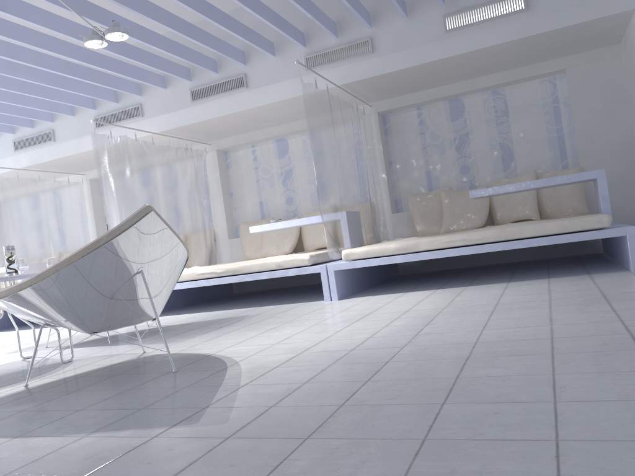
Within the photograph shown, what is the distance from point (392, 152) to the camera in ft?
21.2

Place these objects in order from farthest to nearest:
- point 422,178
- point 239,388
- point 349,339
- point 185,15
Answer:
point 422,178, point 185,15, point 349,339, point 239,388

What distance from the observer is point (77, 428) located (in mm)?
1736

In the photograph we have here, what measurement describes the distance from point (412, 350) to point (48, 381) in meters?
1.75

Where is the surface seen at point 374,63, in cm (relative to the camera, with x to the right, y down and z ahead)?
(55, -168, 528)

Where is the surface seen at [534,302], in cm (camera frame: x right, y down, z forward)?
(116, 35, 294)

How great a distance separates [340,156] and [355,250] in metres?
1.14

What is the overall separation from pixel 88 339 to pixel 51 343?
0.35 metres

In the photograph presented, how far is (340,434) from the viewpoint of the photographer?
135cm

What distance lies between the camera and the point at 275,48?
5.68 metres

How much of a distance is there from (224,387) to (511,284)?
2.53m

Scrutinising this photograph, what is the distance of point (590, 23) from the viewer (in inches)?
184

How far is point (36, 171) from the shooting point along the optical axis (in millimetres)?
7543

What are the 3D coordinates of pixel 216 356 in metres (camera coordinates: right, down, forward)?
(-0.49, 0.58, 2.67)

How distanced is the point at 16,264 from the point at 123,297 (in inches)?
35.8

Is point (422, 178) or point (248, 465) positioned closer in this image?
point (248, 465)

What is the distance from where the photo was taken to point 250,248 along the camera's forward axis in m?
6.87

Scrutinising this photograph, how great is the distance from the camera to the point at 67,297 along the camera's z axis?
2.38 meters

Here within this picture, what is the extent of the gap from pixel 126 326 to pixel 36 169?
5685 millimetres

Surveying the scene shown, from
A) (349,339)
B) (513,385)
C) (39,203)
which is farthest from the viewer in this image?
(39,203)

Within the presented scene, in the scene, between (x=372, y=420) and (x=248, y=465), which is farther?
(x=372, y=420)

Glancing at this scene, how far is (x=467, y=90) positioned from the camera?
5929 mm

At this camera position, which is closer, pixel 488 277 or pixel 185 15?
pixel 488 277
